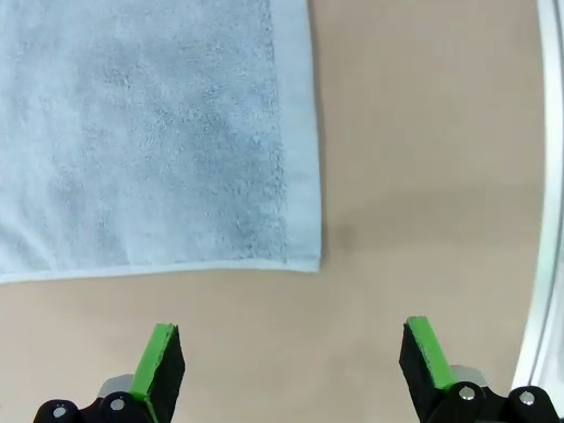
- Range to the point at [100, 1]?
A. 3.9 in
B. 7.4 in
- B
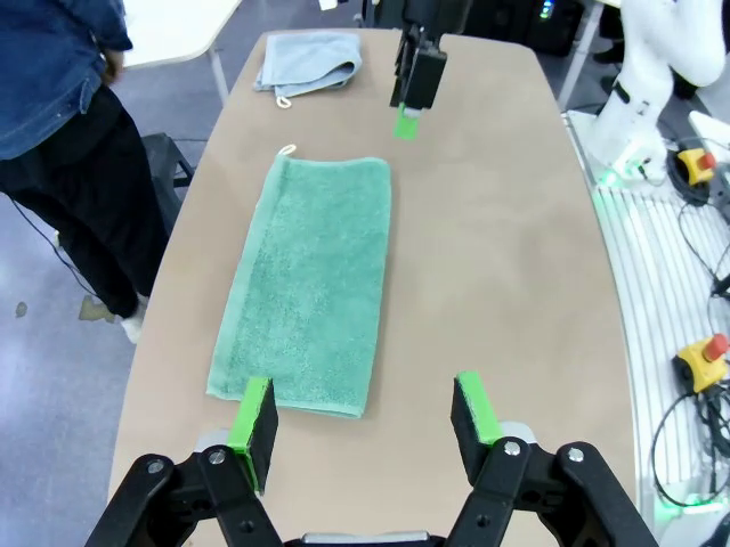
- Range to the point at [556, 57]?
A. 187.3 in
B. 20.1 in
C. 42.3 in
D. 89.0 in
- D
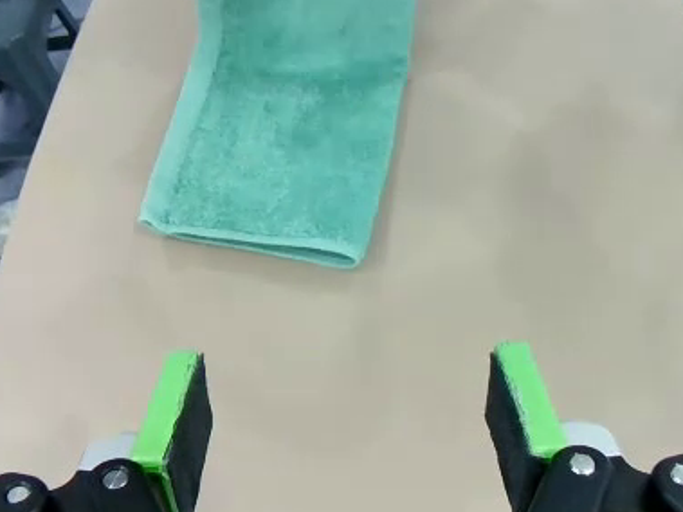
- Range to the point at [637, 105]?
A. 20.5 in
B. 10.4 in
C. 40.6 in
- A
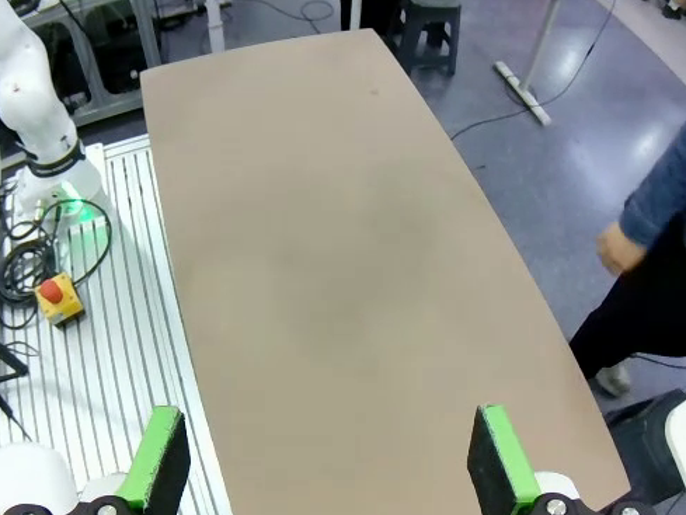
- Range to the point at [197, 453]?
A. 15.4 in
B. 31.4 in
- B
